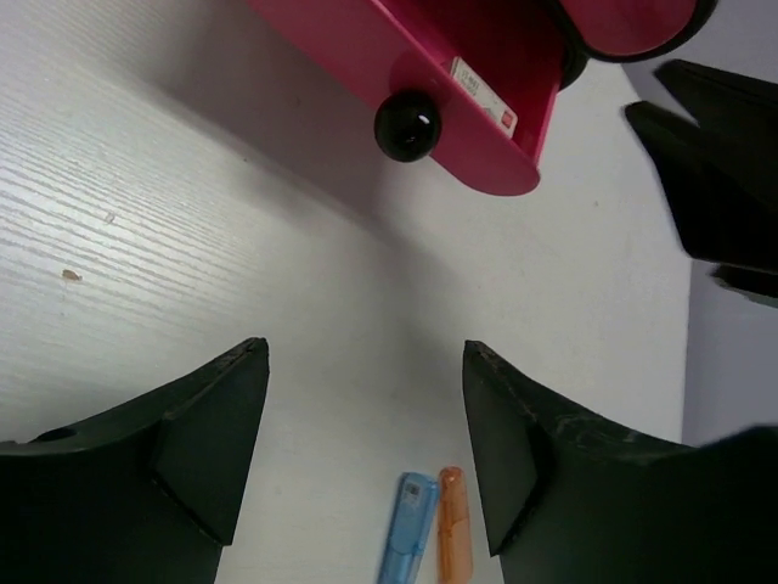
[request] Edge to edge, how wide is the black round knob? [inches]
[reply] Roughly 1.1 inches.
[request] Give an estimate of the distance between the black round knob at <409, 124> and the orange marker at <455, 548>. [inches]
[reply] Roughly 11.5 inches.
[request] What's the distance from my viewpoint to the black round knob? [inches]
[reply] Maybe 7.9 inches.
